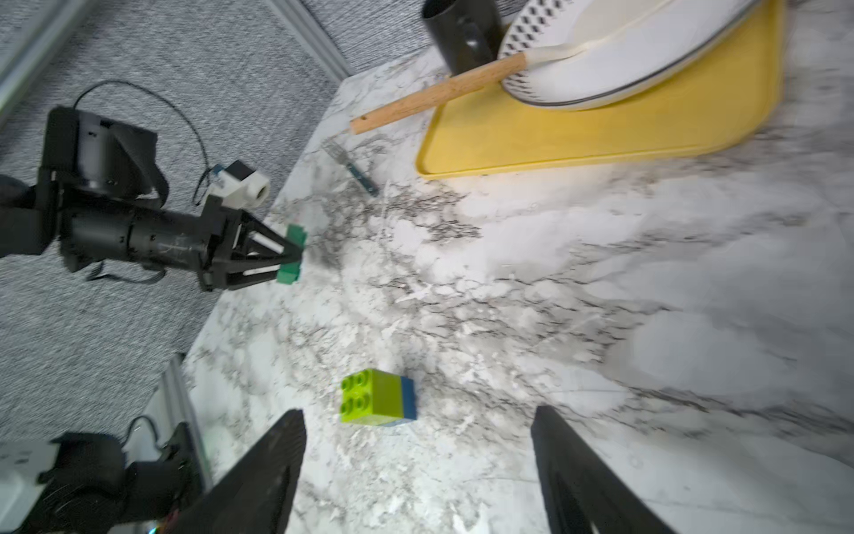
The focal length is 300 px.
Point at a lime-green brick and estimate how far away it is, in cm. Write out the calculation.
Location: (372, 403)
Edge pixels: (342, 397), (402, 397)
Span in pixels = 402 - 342 = 60 px
True span ~ 4.9 cm
Depth = focal length * true span / span in pixels = 300 * 4.9 / 60 = 24.5 cm
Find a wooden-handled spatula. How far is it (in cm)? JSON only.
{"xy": [594, 30], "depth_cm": 29.8}
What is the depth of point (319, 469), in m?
0.301
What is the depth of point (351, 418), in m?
0.227
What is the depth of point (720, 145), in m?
0.199
